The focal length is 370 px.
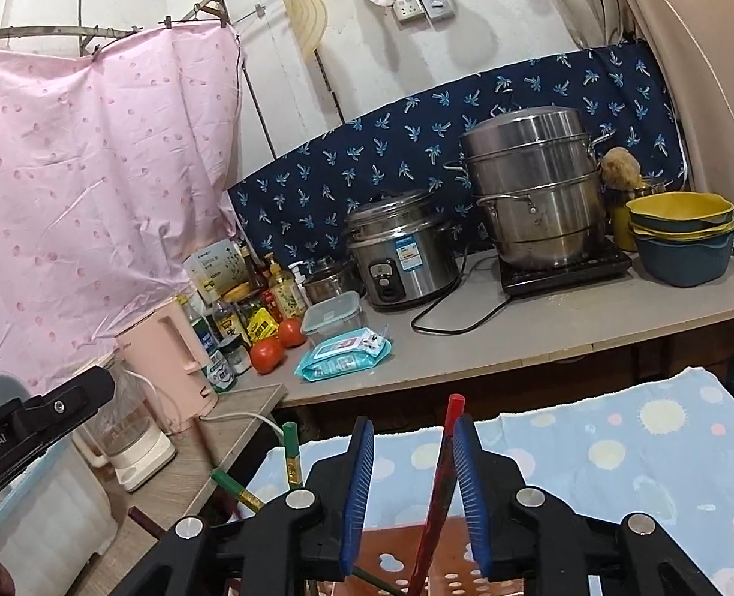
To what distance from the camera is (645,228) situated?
0.536 meters

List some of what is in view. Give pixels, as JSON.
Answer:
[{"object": "red chopstick", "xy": [441, 485]}]

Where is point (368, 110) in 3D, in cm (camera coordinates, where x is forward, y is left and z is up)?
(112.1, 1.1, 62.3)

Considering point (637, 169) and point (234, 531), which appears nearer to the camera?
point (234, 531)

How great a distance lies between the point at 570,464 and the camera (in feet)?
1.091

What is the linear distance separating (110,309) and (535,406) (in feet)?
3.253

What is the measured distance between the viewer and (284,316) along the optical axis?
109.9 cm

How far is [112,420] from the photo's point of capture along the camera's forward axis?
62.4 cm

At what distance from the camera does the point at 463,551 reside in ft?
0.648

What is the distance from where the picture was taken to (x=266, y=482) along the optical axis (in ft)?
1.615

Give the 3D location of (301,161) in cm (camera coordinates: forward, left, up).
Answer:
(114.1, 21.8, 44.3)

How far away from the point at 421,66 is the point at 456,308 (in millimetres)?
805

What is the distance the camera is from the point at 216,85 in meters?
1.093

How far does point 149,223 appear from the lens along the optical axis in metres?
0.957

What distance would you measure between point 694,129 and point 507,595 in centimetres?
110.4

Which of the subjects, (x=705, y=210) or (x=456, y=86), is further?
(x=456, y=86)

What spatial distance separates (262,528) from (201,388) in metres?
0.748

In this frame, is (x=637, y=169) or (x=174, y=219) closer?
(x=637, y=169)
